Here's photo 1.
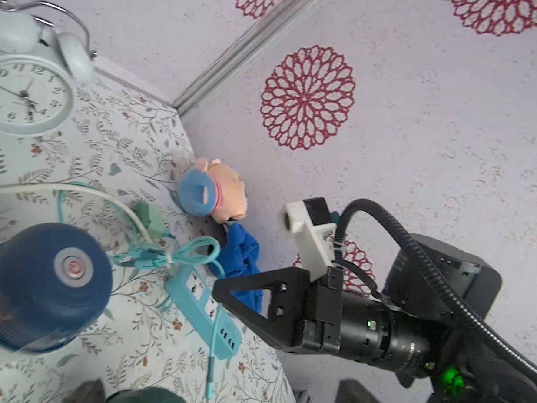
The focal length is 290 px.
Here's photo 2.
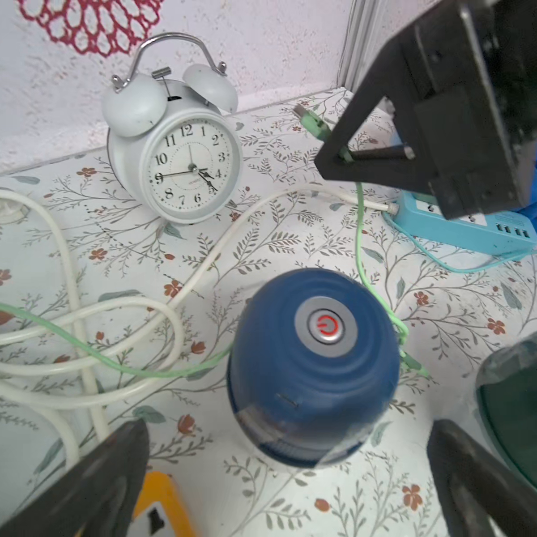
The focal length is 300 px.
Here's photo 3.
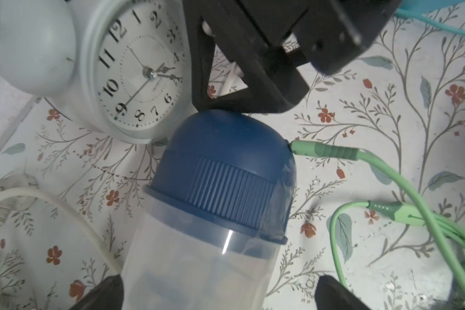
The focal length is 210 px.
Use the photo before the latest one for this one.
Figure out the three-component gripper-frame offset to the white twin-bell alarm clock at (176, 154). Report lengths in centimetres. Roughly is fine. 10 cm left, 5 cm up, 19 cm forward
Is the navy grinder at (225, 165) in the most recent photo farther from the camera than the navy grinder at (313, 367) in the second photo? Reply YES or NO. NO
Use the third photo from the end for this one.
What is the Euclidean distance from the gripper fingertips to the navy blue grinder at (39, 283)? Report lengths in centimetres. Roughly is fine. 16 cm
